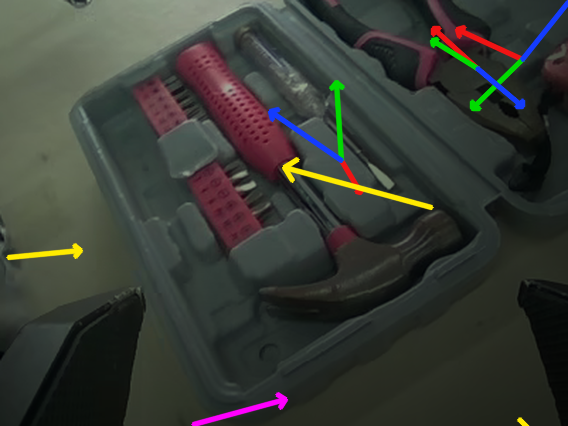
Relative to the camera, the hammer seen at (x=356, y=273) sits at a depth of eight inches.
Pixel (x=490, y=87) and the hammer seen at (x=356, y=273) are four inches apart.
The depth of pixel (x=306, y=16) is eleven inches.
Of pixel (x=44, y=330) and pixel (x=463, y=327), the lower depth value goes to pixel (x=44, y=330).
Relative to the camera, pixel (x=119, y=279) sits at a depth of ten inches.
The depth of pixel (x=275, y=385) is seven inches.
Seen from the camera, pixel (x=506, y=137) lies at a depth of nine inches.
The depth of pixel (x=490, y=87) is nine inches.
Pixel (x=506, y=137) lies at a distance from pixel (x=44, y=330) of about eight inches.
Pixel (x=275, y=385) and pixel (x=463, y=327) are three inches apart.
